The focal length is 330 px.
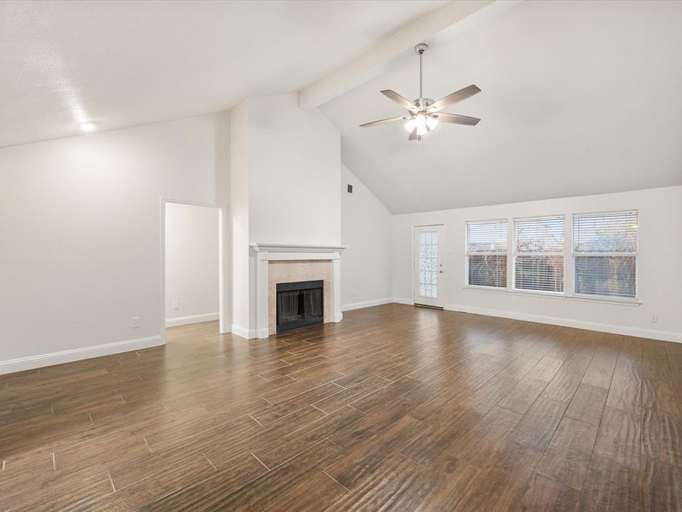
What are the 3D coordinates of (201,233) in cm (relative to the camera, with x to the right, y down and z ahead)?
(-261, -43, 635)

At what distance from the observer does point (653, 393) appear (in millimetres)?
3001

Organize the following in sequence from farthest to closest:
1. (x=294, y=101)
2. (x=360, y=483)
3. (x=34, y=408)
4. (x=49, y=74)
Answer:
(x=294, y=101) > (x=34, y=408) > (x=49, y=74) > (x=360, y=483)

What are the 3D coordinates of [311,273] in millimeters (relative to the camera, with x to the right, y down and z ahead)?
(-500, 310, 5863)

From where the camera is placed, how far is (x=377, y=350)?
4342 mm

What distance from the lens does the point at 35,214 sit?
3.85 meters

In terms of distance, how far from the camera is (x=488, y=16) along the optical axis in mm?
3238

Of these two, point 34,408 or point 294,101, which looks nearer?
point 34,408

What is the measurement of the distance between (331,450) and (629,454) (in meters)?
1.94

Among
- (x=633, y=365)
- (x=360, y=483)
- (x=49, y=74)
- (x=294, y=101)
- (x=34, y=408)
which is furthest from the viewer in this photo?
(x=294, y=101)

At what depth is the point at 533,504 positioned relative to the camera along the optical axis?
1.67 meters

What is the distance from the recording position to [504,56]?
389cm

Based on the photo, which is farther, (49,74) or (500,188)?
(500,188)

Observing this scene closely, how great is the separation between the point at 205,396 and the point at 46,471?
3.77 feet

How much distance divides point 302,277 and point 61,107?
3.68 metres

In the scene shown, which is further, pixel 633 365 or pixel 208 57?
pixel 633 365

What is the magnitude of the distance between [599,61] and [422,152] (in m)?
2.83

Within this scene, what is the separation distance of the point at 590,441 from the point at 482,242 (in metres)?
5.12

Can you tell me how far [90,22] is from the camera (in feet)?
6.36

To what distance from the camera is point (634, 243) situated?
512 cm

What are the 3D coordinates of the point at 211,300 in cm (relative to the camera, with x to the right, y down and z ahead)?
(-245, 85, 640)

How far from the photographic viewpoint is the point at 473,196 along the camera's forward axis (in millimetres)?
6618

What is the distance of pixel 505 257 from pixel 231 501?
20.8ft
